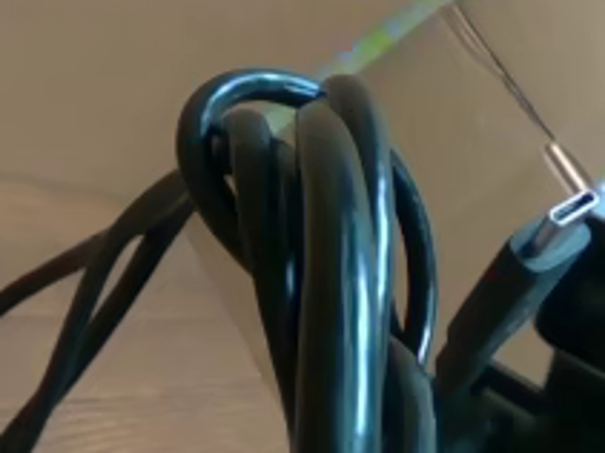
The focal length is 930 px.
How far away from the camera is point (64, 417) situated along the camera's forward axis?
80.1 cm

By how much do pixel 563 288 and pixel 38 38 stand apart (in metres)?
0.671

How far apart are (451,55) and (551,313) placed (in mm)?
909

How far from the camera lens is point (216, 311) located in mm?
1157

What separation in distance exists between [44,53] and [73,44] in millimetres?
26

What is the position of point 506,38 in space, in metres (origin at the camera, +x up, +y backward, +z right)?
(0.219, -1.070, 0.238)

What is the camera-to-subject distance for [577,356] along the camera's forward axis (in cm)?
22.5

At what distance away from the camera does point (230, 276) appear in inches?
47.58

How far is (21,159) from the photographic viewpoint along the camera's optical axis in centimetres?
95.2

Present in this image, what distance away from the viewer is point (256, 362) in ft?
3.786

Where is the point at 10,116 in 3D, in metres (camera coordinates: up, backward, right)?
(0.103, -0.880, -0.271)

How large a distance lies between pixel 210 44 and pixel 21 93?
194 mm

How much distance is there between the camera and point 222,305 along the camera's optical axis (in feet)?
3.871

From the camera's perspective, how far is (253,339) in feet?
3.825

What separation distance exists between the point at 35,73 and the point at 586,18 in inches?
23.53

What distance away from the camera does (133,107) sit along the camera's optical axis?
0.972 metres

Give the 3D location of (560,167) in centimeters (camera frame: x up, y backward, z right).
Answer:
(6.6, -102.8, 28.9)
